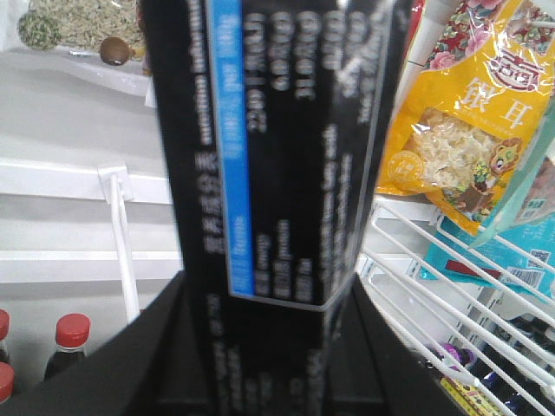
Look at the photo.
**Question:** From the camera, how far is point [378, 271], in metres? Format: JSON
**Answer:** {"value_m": 0.669}

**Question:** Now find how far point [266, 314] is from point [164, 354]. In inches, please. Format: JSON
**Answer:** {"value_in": 1.1}

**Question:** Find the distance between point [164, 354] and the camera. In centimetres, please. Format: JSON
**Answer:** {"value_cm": 7.8}

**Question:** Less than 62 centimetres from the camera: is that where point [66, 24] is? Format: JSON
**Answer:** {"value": true}

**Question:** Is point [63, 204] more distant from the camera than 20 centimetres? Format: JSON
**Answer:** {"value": true}

